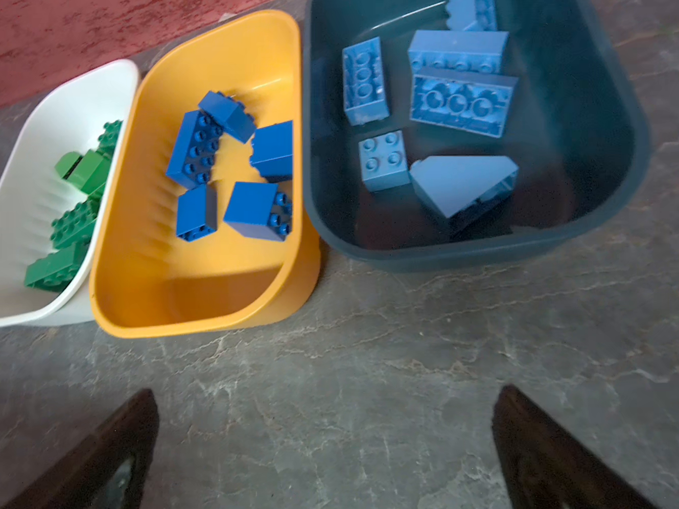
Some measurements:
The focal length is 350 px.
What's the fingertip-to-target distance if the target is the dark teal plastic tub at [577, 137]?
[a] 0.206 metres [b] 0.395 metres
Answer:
[a]
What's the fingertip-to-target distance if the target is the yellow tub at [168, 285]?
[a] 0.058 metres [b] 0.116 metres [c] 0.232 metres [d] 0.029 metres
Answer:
[c]
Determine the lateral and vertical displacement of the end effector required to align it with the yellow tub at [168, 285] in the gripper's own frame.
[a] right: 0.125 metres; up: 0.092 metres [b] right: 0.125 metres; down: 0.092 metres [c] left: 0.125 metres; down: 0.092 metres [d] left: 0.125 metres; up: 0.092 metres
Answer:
[c]
